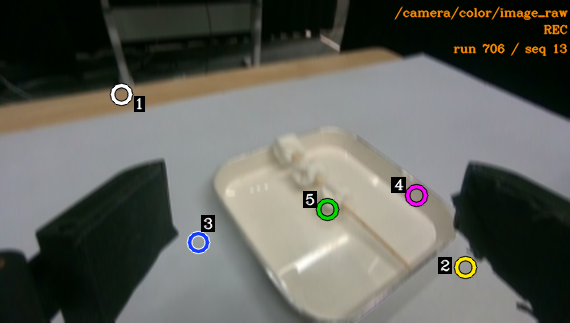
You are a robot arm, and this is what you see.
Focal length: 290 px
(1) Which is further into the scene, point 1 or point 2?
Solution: Point 1.
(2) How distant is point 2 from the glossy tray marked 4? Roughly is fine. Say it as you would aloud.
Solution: Six centimetres.
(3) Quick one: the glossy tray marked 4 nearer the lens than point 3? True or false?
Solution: False.
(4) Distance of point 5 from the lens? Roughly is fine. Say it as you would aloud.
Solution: Twenty-four centimetres.
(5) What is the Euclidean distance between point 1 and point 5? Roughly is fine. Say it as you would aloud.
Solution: Thirty-two centimetres.
